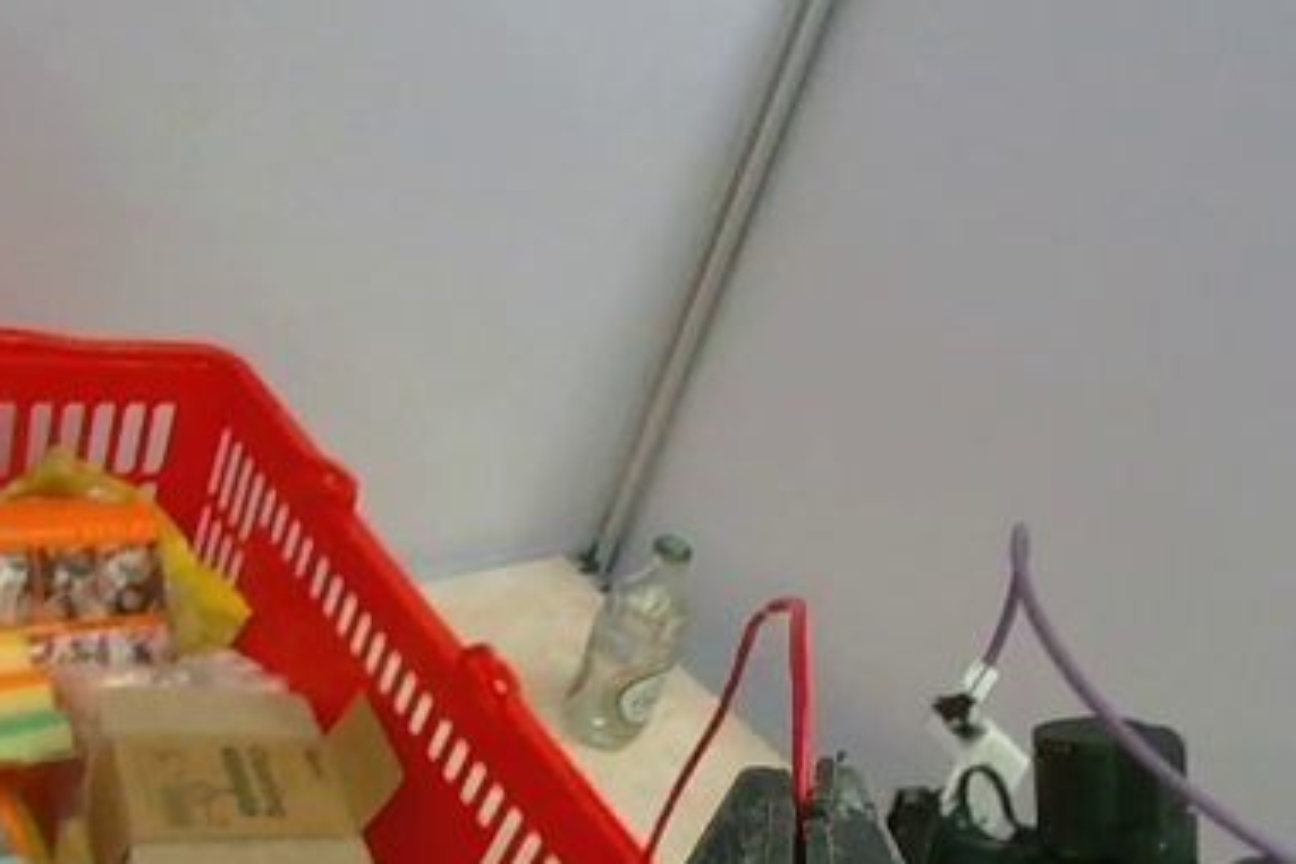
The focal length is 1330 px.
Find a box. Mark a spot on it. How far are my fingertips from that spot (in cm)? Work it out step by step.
Where the fingertips would meet: at (804, 799), depth ≈ 14.9 cm
Box: at (229, 811), depth ≈ 58.8 cm
Ahead = object depth - fingertip depth = 58.8 - 14.9 = 43.9 cm
Right of the fingertips ≈ -25.3 cm
Down from the fingertips ≈ 6.2 cm
Total distance = sqrt(ahead^2 + right^2 + down^2) = sqrt(43.9^2 + (-25.3)^2 + 6.2^2) = 51.0 cm
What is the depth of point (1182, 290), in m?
0.874
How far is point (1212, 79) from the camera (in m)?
0.839
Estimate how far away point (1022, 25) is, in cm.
91.2
